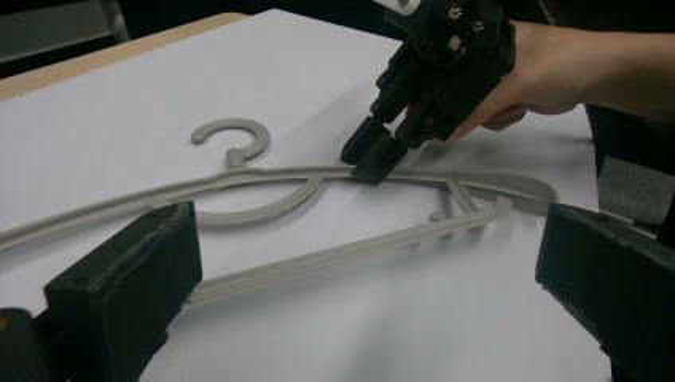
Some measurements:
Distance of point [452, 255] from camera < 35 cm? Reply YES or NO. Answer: YES
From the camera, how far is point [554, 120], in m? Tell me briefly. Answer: The depth of point [554, 120] is 0.375 m.
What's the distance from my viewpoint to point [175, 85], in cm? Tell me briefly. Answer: Relative to the camera, point [175, 85] sits at a depth of 37.1 cm.
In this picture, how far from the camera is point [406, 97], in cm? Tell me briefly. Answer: Point [406, 97] is at a depth of 25.9 cm.
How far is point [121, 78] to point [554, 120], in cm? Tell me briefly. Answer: The direct distance between point [121, 78] and point [554, 120] works out to 47.2 cm.
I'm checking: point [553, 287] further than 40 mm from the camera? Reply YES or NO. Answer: YES
